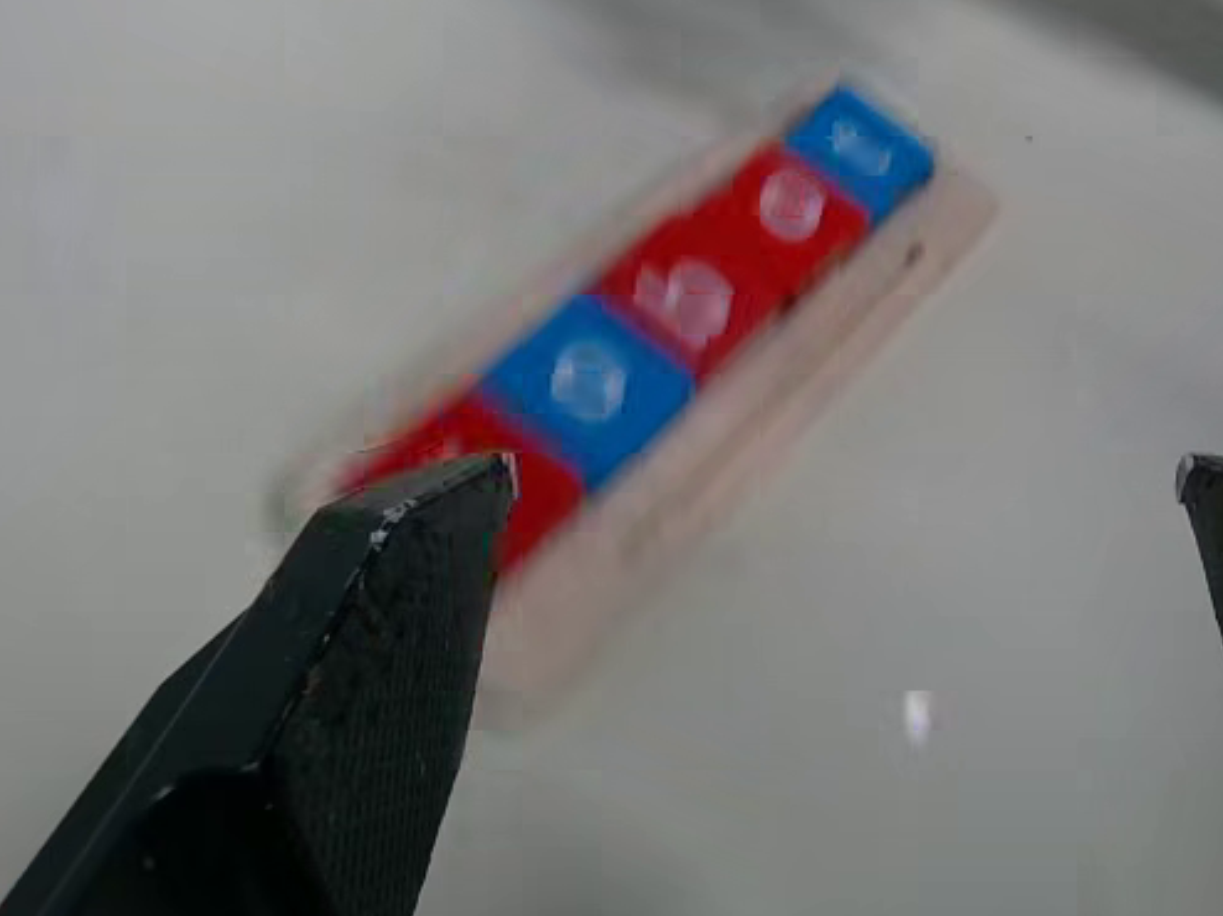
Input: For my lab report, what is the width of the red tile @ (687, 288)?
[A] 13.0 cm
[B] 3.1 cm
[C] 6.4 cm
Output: B
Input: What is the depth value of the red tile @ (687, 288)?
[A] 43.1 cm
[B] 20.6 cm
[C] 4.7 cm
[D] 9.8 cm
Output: B
